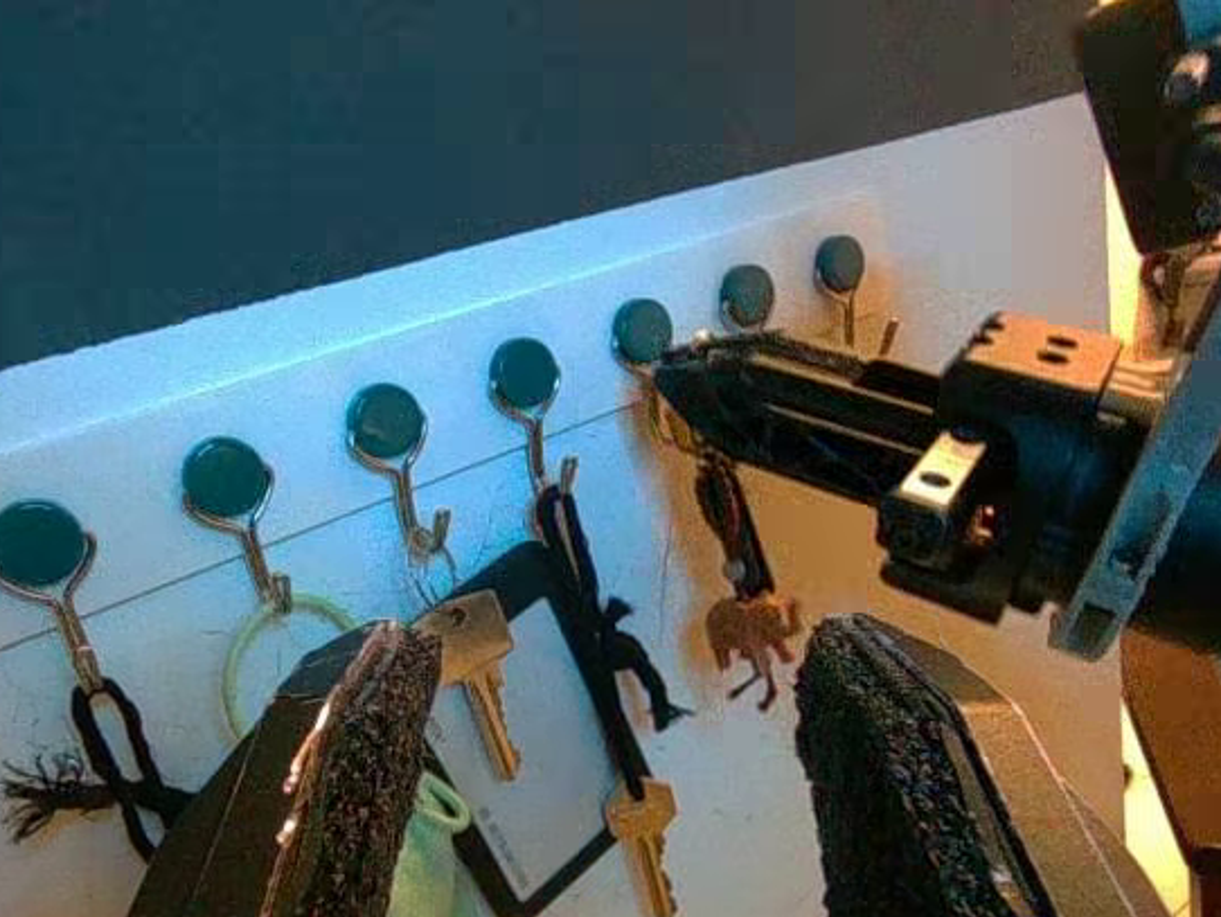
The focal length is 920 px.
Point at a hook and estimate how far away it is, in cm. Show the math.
Position in the image: (643, 339)
Edges: (635, 301), (665, 442)
Apparent size = √((665 - 635)² + (442 - 301)²) = 144 px
Actual size ≈ 4.3 cm
Depth = focal length × actual size / apparent size = 920 × 4.3 / 144 = 27.5 cm
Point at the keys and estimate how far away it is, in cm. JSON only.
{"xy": [643, 818], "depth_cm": 28.3}
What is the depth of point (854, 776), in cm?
9.0
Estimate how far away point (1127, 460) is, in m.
0.175
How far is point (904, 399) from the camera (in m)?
0.209
